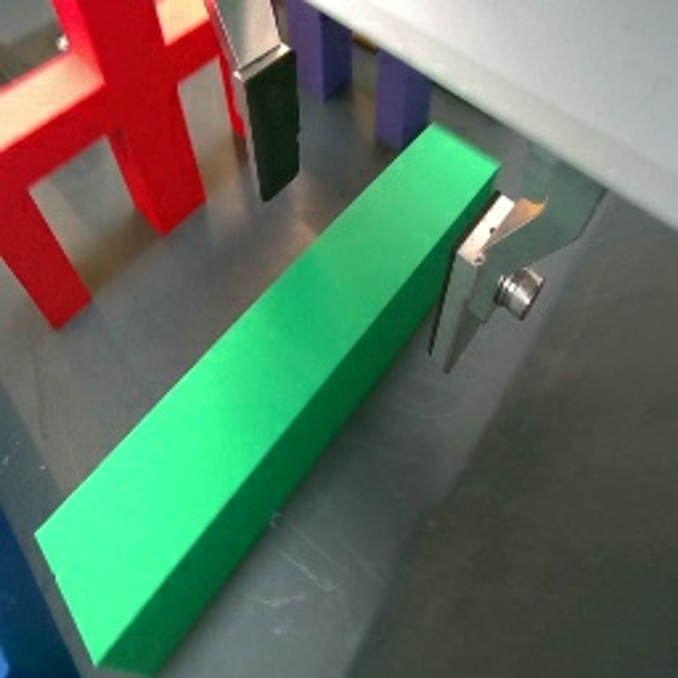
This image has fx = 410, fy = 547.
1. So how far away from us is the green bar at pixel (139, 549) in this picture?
11.7 centimetres
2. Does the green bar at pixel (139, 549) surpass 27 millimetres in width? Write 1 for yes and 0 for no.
1
